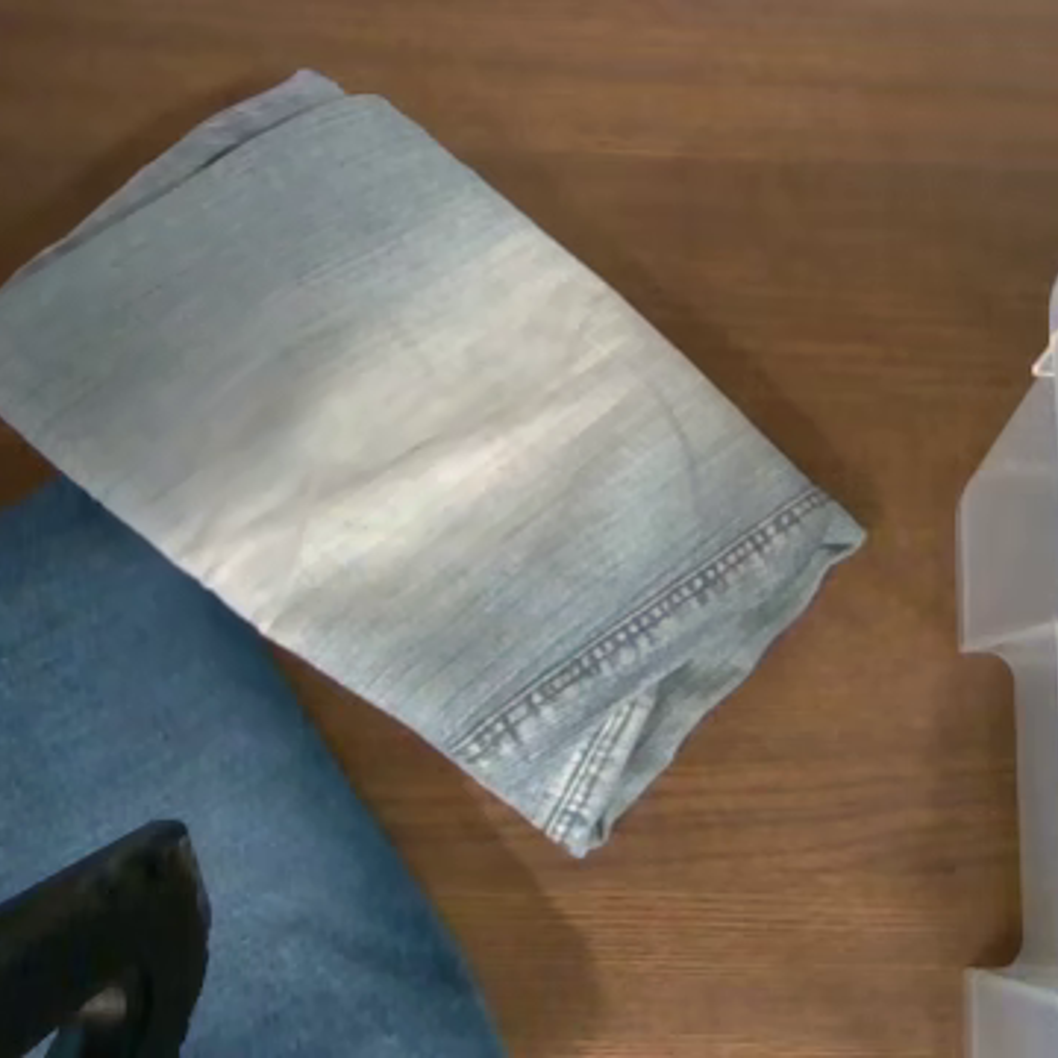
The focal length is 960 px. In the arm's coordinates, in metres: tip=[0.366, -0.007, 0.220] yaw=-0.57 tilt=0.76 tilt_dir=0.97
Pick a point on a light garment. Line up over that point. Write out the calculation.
Light garment: at (310, 357)
Going straight down, the gripper lands at: (654, 841)
Error right in the picture ≈ -0.111 m
Error up in the picture ≈ 0.146 m
Picture right, in the arm's axes = (cos(yaw), sin(yaw)) = (cos(-0.57), sin(-0.57)) = (0.842, -0.540)
Picture up, in the arm's axes = (-sin(yaw), cos(yaw)) = (0.540, 0.842)
Move = error right × picture right + error up × picture up = -0.111 × (0.842, -0.540) + 0.146 × (0.540, 0.842) = (-0.015, 0.183) m
Target = tip + move = (0.366, -0.007) + (-0.015, 0.183) = (0.351, 0.176) m
Distance to move = √((-0.015)² + 0.183²) = 0.184 m
Lined up before moving (within 0.02 m)? 0.184 ≥ 0.02, so no
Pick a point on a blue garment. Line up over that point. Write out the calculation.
Blue garment: at (30, 703)
Going straight down, the gripper lands at: (654, 841)
Error right in the picture ≈ -0.178 m
Error up in the picture ≈ 0.037 m
Picture right, in the arm's axes = (cos(yaw), sin(yaw)) = (cos(-0.57), sin(-0.57)) = (0.842, -0.540)
Picture up, in the arm's axes = (-sin(yaw), cos(yaw)) = (0.540, 0.842)
Move = error right × picture right + error up × picture up = -0.178 × (0.842, -0.540) + 0.037 × (0.540, 0.842) = (-0.130, 0.127) m
Target = tip + move = (0.366, -0.007) + (-0.130, 0.127) = (0.236, 0.120) m
Distance to move = √((-0.130)² + 0.127²) = 0.182 m
Lined up before moving (within 0.02 m)? 0.182 ≥ 0.02, so no
